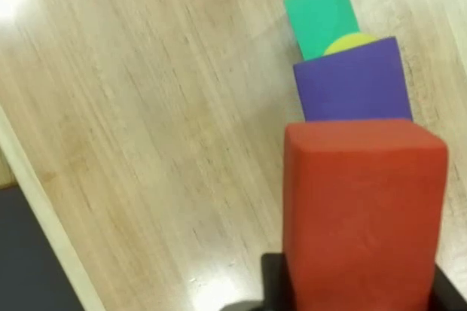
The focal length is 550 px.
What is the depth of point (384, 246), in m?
0.135
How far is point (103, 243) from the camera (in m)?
0.477
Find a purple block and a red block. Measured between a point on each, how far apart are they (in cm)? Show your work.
Purple block: at (354, 82), depth ≈ 19.5 cm
Red block: at (365, 207), depth ≈ 13.1 cm
Difference in the image plane ≈ 4.8 cm
Depth difference = 19.5 - 13.1 = 6.4 cm
Total distance = sqrt(difference in the image plane^2 + depth difference^2) = sqrt(4.8^2 + 6.4^2) = 8.0 cm
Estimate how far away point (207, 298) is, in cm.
47.9
